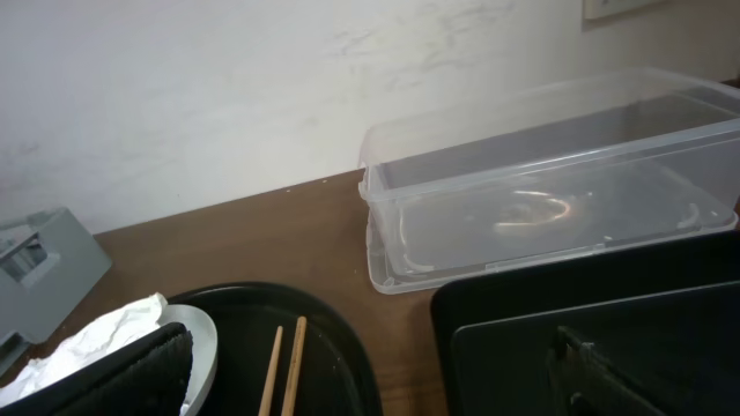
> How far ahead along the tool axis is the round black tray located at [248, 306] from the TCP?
about 232 mm
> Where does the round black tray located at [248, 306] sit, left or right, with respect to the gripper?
left
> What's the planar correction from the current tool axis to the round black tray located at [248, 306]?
left 123 mm; down 181 mm
